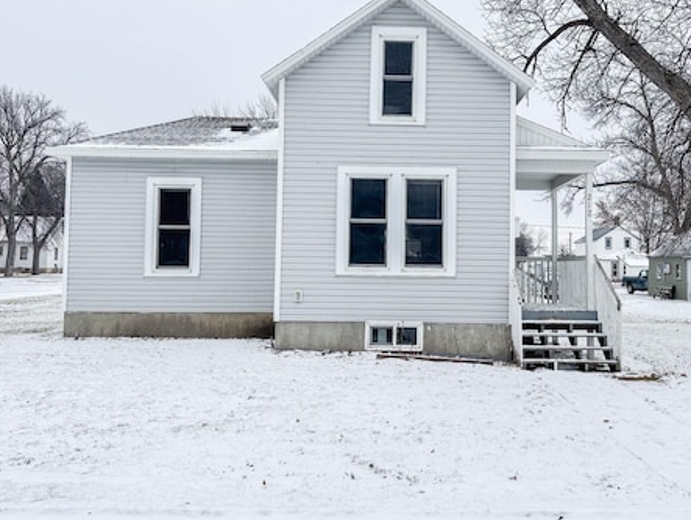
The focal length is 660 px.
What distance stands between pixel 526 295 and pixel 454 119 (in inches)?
195

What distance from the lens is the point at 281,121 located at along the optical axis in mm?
11271

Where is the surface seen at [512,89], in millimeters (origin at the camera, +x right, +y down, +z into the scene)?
(2885, -2937, 11151)

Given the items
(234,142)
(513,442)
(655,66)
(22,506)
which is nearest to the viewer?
(22,506)

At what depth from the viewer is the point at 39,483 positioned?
513 cm

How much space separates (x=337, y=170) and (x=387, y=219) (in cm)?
119

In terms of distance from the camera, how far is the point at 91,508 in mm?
4650

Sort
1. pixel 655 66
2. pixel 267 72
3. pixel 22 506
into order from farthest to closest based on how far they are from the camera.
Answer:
pixel 655 66 > pixel 267 72 > pixel 22 506

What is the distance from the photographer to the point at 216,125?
15.0m

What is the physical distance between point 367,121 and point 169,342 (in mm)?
5321

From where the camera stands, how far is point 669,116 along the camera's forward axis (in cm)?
2682

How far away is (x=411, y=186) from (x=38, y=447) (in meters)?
7.13

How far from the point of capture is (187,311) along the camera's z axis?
42.1 feet

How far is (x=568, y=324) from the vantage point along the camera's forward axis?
36.0ft

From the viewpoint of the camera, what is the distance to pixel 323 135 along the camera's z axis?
1132 centimetres

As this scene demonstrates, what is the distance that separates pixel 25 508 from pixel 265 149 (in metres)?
8.70

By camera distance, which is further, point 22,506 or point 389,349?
point 389,349

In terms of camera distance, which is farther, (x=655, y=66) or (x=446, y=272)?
(x=655, y=66)

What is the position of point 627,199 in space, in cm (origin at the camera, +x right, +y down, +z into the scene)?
(2218, -477, 5048)

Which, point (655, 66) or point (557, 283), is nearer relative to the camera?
point (557, 283)

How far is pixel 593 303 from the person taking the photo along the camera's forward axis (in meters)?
11.2

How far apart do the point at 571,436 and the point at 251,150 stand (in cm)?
817

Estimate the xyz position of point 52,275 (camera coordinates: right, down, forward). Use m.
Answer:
(-26.58, 1.33, 62.58)
